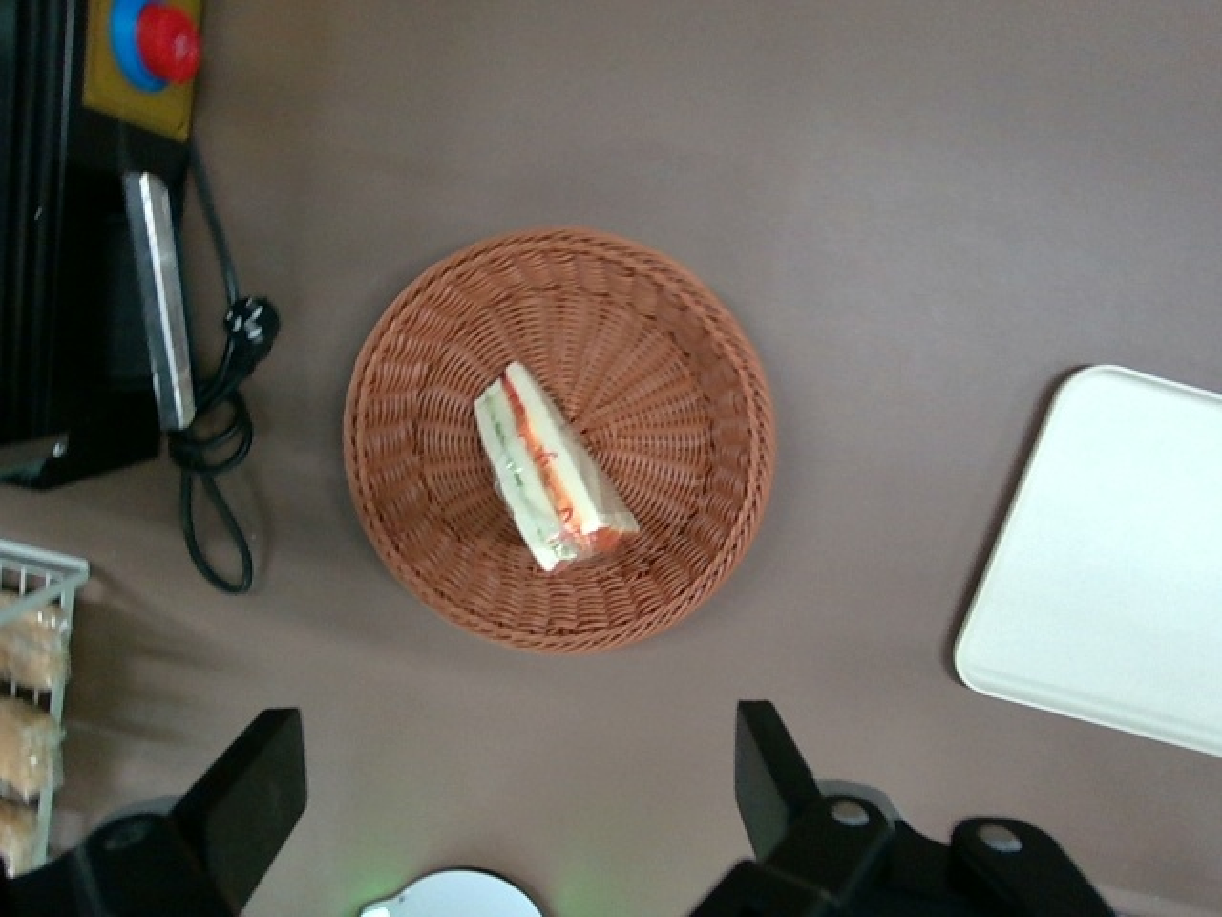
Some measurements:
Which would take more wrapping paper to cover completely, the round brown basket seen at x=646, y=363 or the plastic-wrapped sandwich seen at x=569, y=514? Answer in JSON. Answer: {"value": "the round brown basket"}
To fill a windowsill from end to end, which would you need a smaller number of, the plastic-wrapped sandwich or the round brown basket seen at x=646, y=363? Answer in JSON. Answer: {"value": "the round brown basket"}
